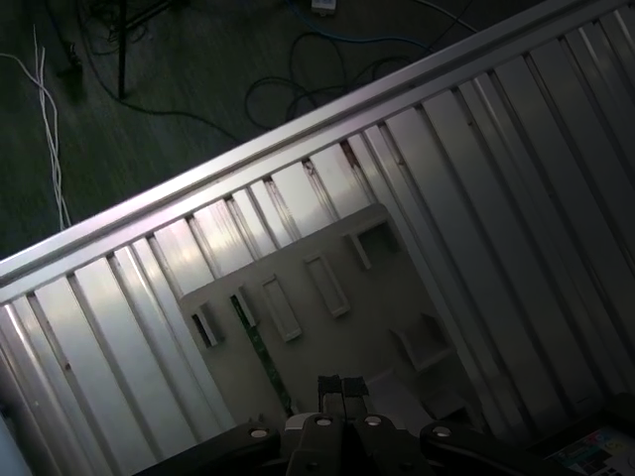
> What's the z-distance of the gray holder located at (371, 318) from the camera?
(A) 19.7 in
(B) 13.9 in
(B)
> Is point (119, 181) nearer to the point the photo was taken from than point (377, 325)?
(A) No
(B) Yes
(A)
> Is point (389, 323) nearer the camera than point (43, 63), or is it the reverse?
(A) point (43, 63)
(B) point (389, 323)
(B)
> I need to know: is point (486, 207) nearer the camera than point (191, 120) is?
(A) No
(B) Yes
(B)
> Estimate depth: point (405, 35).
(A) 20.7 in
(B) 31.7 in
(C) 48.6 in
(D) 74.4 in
(C)
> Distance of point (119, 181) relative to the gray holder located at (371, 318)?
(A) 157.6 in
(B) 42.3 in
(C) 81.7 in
(B)
